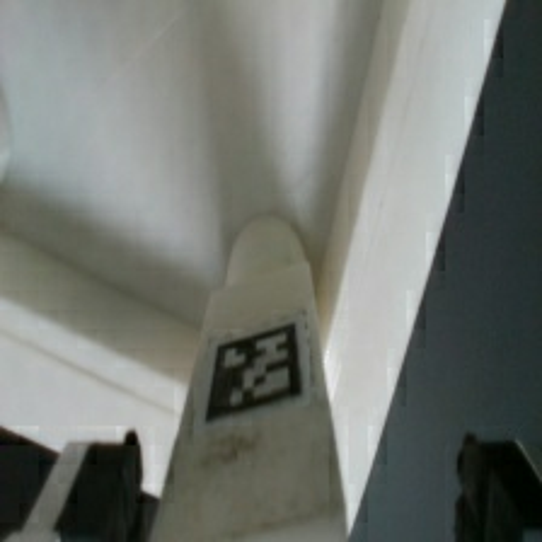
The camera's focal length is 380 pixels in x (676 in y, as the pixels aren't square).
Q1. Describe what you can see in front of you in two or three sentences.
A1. A pale, elongated piece with a rounded tip and a black-and-white square marker points into the corner of a white, tray-like structure with raised edges. A dark grey surface lies to the right. Dark gripper parts show at the lower left and lower right of the view.

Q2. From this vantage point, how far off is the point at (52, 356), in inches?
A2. 5.0 inches

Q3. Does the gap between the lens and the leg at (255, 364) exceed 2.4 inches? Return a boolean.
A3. true

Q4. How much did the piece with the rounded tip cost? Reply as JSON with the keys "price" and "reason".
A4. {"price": null, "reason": "The price can't be told from the photo; no price tag or label showing a cost is visible."}

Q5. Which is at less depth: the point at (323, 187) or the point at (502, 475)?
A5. the point at (502, 475)

